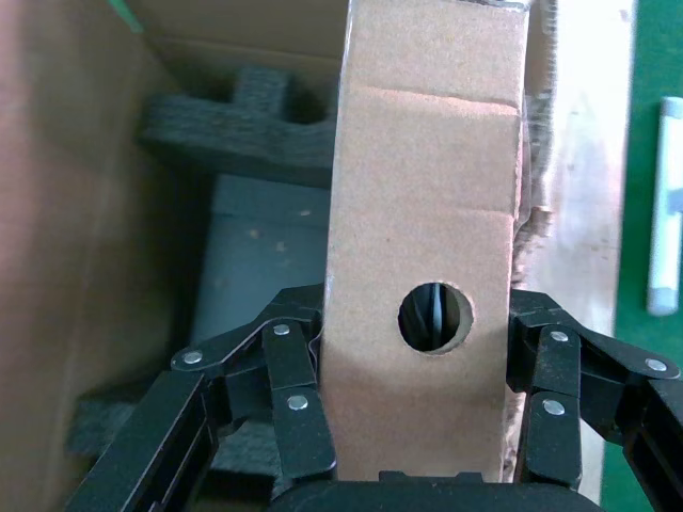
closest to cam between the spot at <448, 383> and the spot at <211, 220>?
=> The spot at <448, 383>
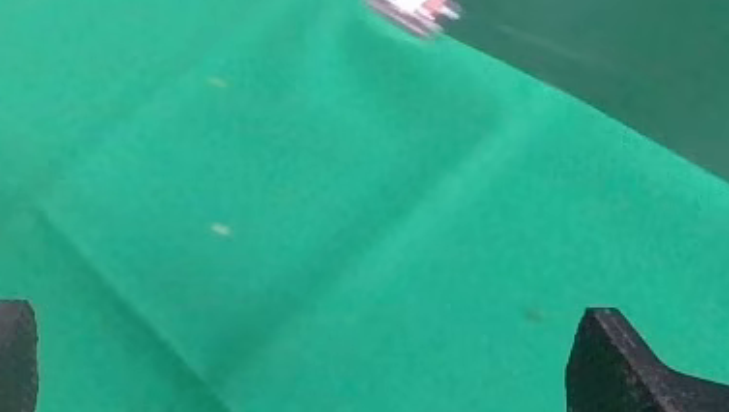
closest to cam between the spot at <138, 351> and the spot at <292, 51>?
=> The spot at <138, 351>
